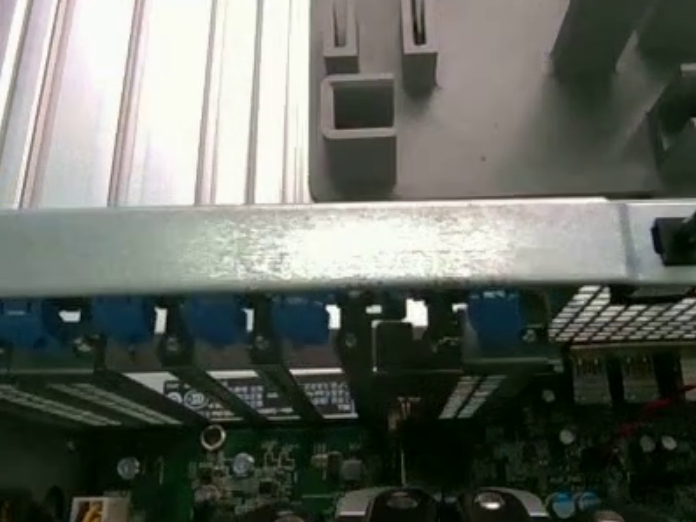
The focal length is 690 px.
Query: Would you say the spot at column 454, row 328 or the spot at column 567, row 253 is farther from the camera? Use a full sentence.
Result: Depth comparison of the spot at column 454, row 328 and the spot at column 567, row 253: the farther is the spot at column 454, row 328.
Query: how far away is the spot at column 516, row 363 from the camera in this shot
(Unit: cm) Use a full sentence.
Result: The depth of the spot at column 516, row 363 is 15.7 centimetres.
Query: From the viewpoint of this shot, is the spot at column 390, row 459 under 10 centimetres away? Yes or no?
Result: No
Query: dist the spot at column 567, row 253 to the spot at column 658, row 475? (Unit: cm) Use a full sentence.
Result: Between the spot at column 567, row 253 and the spot at column 658, row 475, the distance is 16.5 centimetres.
Query: Say the depth of the spot at column 612, row 338. (Unit: cm) Use a full sentence.
Result: The camera sees the spot at column 612, row 338 at a depth of 22.6 centimetres.
Query: distance camera the spot at column 605, row 479
(Unit: cm) Use a full sentence.
Result: The camera's distance to the spot at column 605, row 479 comes out to 24.7 centimetres.
Query: Less than 50 centimetres from the camera: is that where the spot at column 658, row 475 is? Yes or no?
Result: Yes
